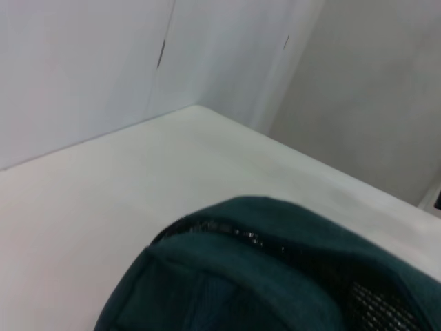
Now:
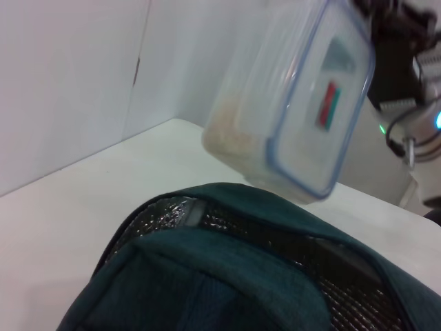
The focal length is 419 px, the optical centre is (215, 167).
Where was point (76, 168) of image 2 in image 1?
[98, 144]
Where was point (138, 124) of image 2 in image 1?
[160, 107]
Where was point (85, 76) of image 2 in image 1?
[112, 53]
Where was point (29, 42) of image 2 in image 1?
[61, 15]
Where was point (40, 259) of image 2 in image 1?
[59, 223]
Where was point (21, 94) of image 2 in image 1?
[50, 66]
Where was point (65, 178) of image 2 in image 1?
[87, 152]
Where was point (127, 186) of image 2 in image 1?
[145, 164]
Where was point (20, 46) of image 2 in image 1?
[52, 18]
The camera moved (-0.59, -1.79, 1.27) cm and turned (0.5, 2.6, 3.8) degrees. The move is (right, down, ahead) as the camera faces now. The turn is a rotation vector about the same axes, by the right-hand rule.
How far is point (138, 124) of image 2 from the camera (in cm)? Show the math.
Same point in image 1: (160, 107)
Lens distortion: small
Corrected for the turn = (160, 107) rotated by (-0.5, -2.6, -3.8) degrees = (137, 115)
Disparity in y = 115 - 124 = -9 px, too small to triangulate
Depth: about 72.8 cm
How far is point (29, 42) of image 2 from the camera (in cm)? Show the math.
Same point in image 1: (61, 15)
Lens distortion: small
Corrected for the turn = (61, 15) rotated by (-0.5, -2.6, -3.8) degrees = (30, 28)
Disparity in y = 28 - 42 = -14 px
Pixels from centre = 28 - 167 = -139 px
Depth = (focal length * move down - pixels from centre * move ahead) / disparity = (419 * (-1.79) - (-139) * 1.27) / (-14) = (-750.01 - (-176.53)) / (-14) = -573.48 / (-14) = 41.0 cm
